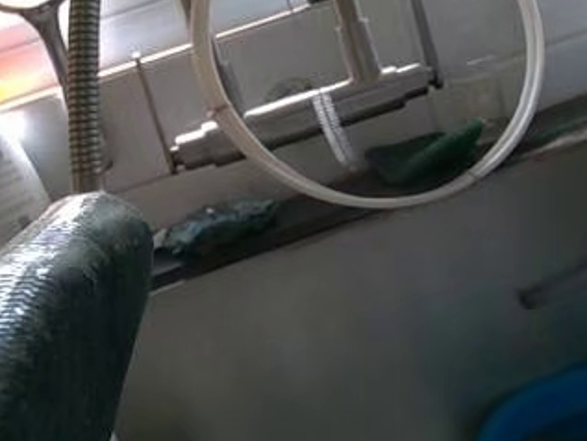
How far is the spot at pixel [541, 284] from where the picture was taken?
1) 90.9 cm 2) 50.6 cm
2

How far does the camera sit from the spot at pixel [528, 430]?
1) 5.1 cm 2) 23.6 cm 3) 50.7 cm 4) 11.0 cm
3

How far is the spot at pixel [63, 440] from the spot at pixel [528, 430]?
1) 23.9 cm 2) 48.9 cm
2

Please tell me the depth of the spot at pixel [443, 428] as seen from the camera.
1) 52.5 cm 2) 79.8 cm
1

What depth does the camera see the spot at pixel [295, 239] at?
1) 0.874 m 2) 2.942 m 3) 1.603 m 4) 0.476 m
4

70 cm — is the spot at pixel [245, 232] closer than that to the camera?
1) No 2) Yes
2

